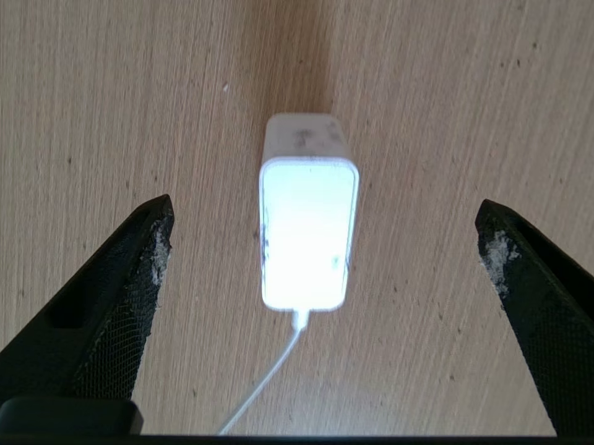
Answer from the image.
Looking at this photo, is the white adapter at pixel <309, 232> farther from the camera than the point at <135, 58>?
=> nope
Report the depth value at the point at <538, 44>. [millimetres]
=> 168 mm
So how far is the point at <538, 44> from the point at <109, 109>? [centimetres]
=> 18.1 cm
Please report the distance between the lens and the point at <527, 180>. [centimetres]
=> 18.1 cm
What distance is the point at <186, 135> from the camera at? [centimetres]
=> 17.0 cm
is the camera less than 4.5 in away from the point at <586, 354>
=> yep
